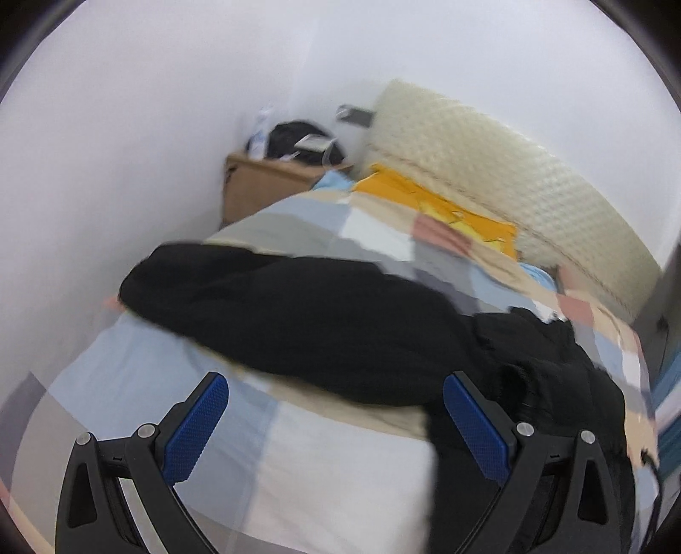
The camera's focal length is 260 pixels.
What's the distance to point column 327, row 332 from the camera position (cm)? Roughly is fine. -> The depth is 28 centimetres.
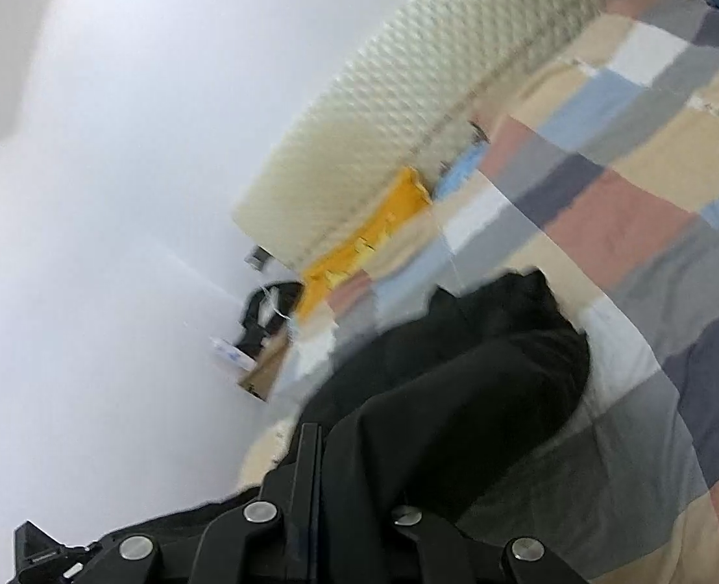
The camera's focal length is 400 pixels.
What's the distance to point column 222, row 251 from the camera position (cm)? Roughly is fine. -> The depth is 185 centimetres.
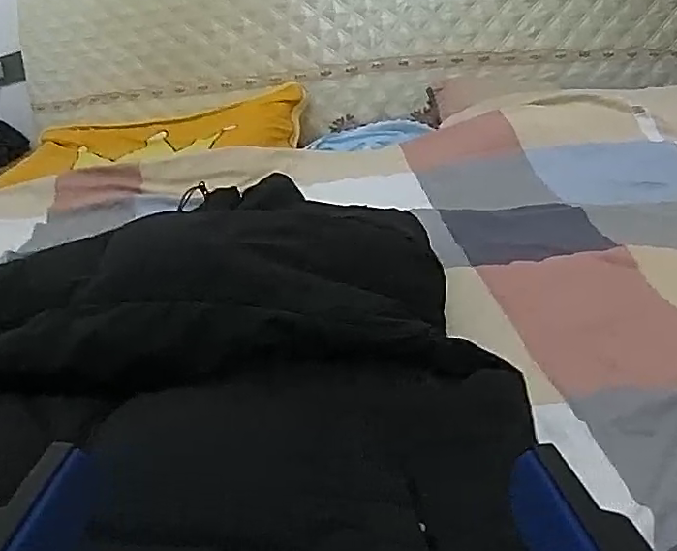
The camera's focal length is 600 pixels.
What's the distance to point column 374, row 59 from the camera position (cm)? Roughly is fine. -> The depth is 119 centimetres.
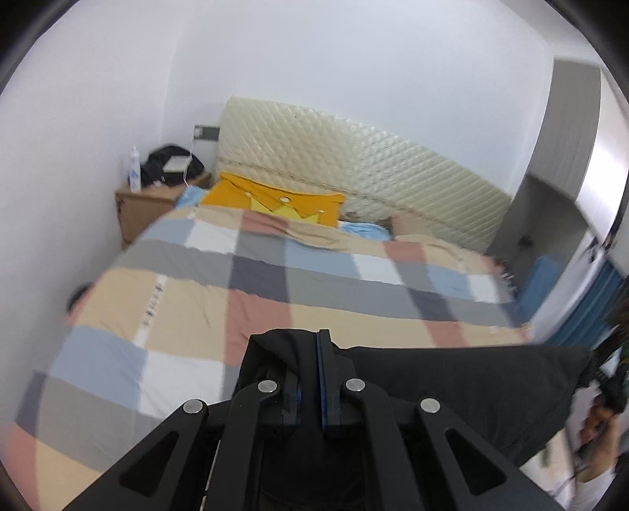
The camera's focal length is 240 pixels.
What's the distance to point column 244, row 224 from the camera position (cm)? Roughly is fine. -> The depth is 88 centimetres.
